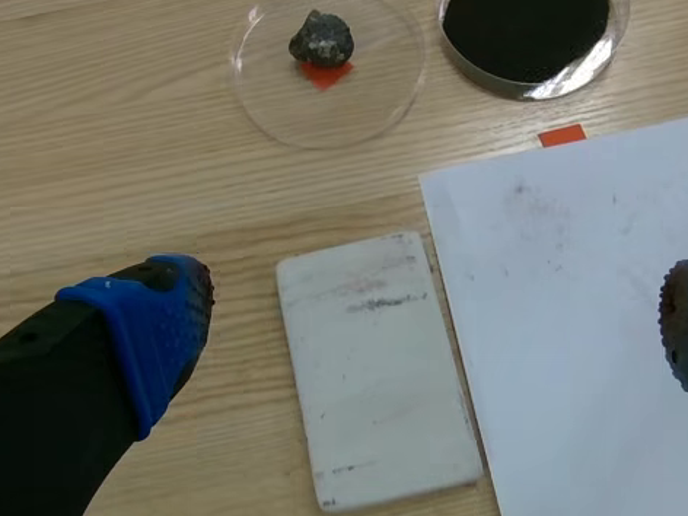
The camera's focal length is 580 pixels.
Estimate how far the point at (507, 515) lies from the point at (392, 158) in the physical scene. (Unit: centimeters)
Answer:
15.7cm
So how far away from us is the point at (507, 515) in this picture in centimeters?
Answer:
20.6cm
For this image, determine the depth of the point at (484, 145). (Unit: centimeters)
Answer:
25.8cm
Which has more distance from the camera: the point at (8, 360) or the point at (120, 220)?
Answer:
the point at (120, 220)
Where along the depth axis is the point at (392, 158), counting from the camera in centimeters?
Answer:
26.2cm
